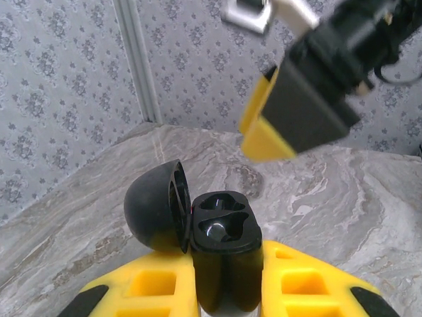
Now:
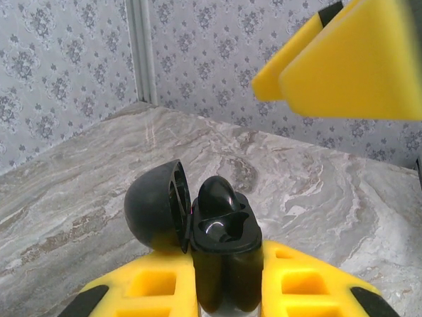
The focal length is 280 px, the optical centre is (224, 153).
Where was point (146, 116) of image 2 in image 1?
[153, 136]
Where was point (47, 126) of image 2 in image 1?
[62, 157]
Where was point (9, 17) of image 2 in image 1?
[18, 64]
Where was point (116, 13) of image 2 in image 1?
[113, 44]
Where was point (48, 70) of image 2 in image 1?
[58, 106]
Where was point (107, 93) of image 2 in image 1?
[114, 118]
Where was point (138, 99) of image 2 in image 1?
[143, 120]
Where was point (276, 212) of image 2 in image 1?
[284, 213]
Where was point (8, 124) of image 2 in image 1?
[27, 161]
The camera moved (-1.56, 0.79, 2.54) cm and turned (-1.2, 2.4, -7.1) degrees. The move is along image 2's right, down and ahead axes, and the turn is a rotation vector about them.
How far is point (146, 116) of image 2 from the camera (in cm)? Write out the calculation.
Match in image 1: (153, 136)
Lens distortion: small
Corrected for the turn = (153, 136) rotated by (1.2, -2.4, 7.1) degrees = (143, 120)
Parallax in y = 120 - 116 = 4 px, too small to triangulate
Depth ~ 71.4 cm
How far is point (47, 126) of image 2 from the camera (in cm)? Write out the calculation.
Match in image 1: (62, 157)
Lens distortion: small
Corrected for the turn = (62, 157) rotated by (1.2, -2.4, 7.1) degrees = (47, 130)
Parallax in y = 130 - 126 = 4 px, too small to triangulate
Depth ~ 58.5 cm
